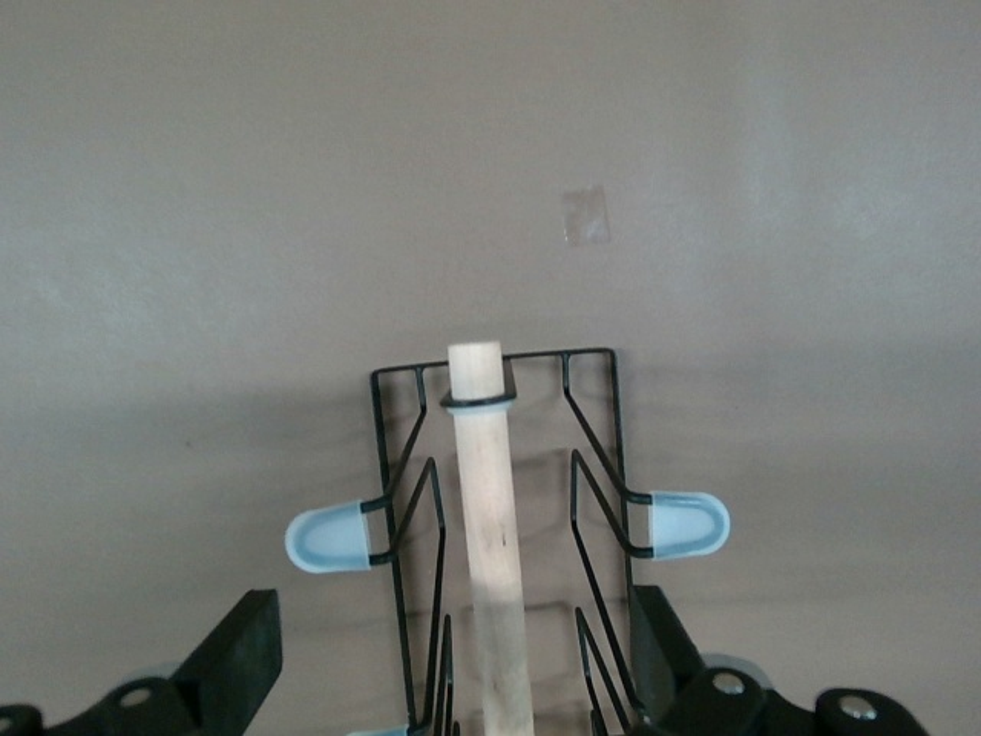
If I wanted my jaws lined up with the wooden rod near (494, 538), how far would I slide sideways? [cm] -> 1.0 right
